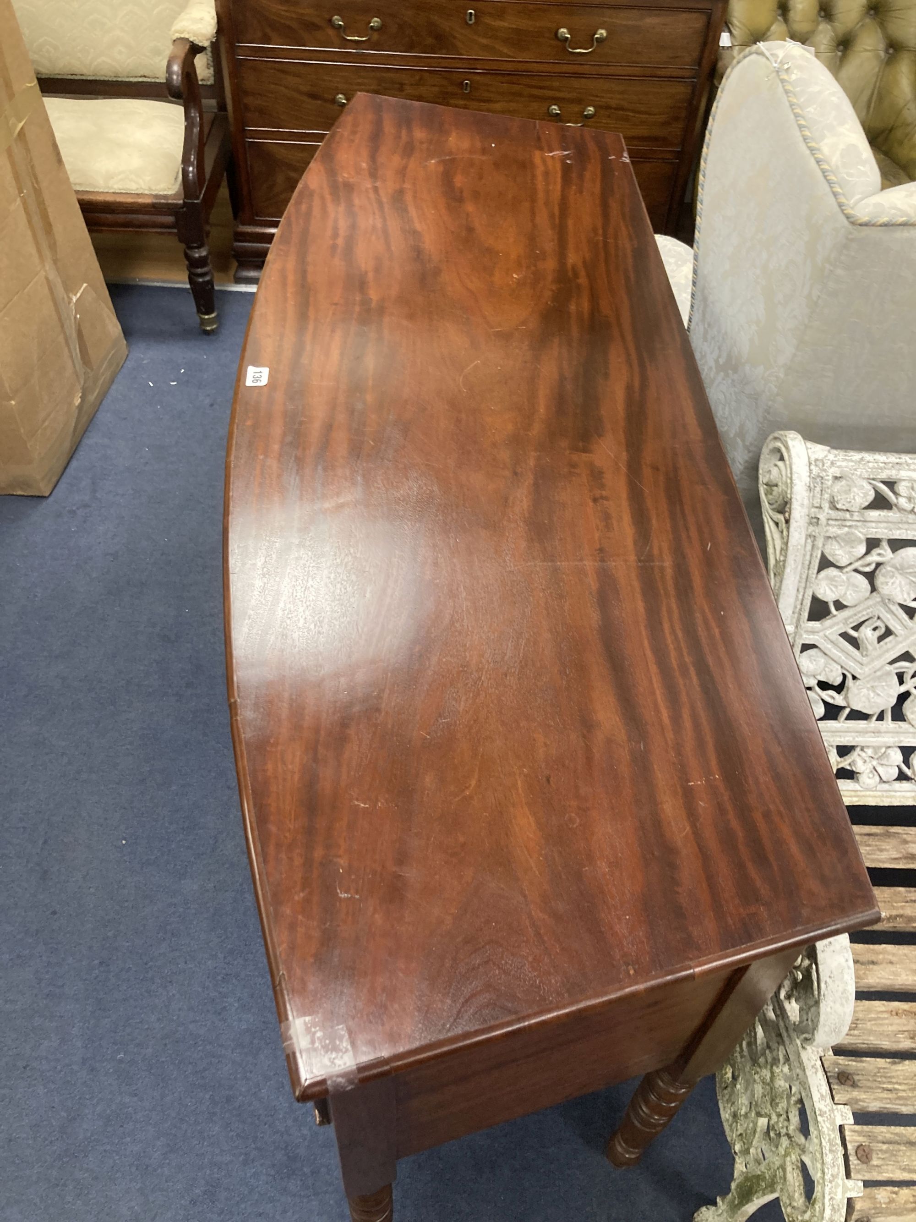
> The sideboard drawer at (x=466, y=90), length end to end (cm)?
97.9
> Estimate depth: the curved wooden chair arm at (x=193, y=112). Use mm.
2670
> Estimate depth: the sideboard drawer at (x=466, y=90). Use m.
2.793
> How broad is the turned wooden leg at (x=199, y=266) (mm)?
51
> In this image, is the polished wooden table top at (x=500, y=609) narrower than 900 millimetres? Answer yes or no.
yes
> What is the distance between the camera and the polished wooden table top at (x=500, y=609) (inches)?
62.5
